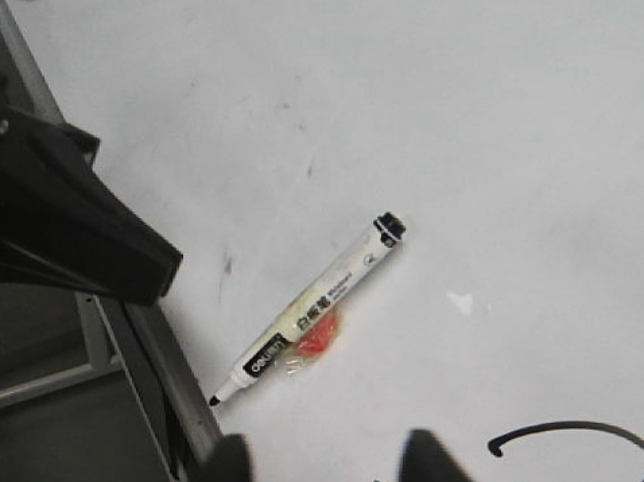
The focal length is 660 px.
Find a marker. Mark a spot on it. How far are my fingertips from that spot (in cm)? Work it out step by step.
Where the fingertips would meet: pixel (339, 480), depth ~ 11.7 cm
Marker: pixel (379, 240), depth ~ 30.5 cm
Forward = object depth - fingertip depth = 30.5 - 11.7 = 18.8 cm
Right of the fingertips ~ 2.0 cm
Down from the fingertips ~ -6.0 cm
Total distance = sqrt(forward**2 + right**2 + down**2) = sqrt(18.8**2 + 2.0**2 + (-6.0)**2) = 19.8 cm
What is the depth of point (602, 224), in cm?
27.1
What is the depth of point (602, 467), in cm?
25.0
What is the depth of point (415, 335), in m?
0.31
